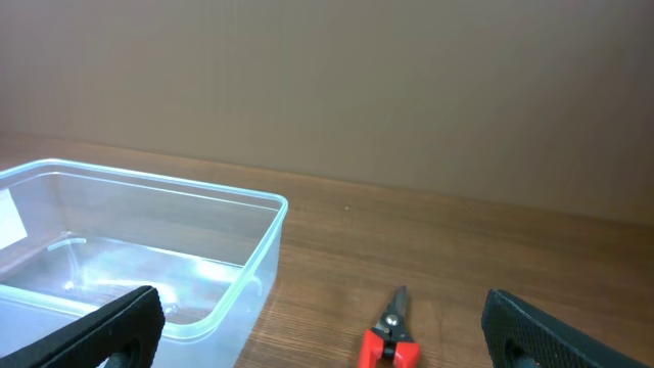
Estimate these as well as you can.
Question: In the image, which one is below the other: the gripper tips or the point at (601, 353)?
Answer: The point at (601, 353).

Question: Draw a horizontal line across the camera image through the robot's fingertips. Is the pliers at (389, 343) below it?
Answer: Yes.

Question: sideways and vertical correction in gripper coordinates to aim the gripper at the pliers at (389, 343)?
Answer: Right by 5.8 centimetres, then down by 18.2 centimetres.

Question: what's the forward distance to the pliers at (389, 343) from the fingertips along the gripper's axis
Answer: 13.7 centimetres.

